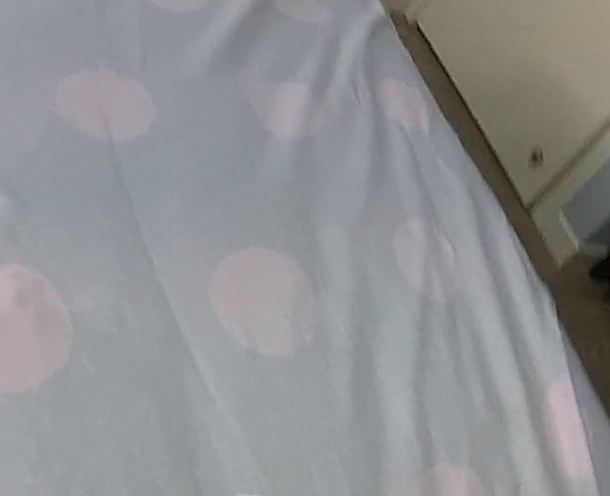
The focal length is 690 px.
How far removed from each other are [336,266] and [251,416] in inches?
4.93

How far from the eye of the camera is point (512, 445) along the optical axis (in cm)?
39.4

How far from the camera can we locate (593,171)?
4.690ft

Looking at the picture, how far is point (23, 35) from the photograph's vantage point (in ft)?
1.412

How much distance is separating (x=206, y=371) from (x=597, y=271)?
1.397m

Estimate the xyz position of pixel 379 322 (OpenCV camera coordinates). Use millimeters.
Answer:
(43, 43, 408)

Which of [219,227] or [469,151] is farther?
[469,151]

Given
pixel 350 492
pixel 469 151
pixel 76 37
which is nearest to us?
pixel 350 492

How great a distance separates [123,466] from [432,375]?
0.194m

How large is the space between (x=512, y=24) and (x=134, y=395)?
5.204ft

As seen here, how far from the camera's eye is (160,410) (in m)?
0.305

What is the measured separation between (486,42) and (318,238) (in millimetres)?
1454

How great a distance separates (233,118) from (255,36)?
4.79 inches

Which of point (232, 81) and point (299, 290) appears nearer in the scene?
point (299, 290)

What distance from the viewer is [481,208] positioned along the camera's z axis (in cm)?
54.8

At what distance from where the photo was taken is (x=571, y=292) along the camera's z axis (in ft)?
4.735

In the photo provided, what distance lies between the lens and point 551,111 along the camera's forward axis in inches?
60.35

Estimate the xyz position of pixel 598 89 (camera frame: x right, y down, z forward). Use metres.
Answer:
(0.624, -0.360, 1.418)

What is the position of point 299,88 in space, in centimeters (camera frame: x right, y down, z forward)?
(-0.5, -12.3, 53.7)

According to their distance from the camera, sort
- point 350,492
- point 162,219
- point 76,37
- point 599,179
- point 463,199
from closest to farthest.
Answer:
1. point 350,492
2. point 162,219
3. point 76,37
4. point 463,199
5. point 599,179

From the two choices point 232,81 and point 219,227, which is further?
point 232,81

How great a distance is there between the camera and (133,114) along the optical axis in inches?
16.79

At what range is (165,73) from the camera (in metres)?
0.468
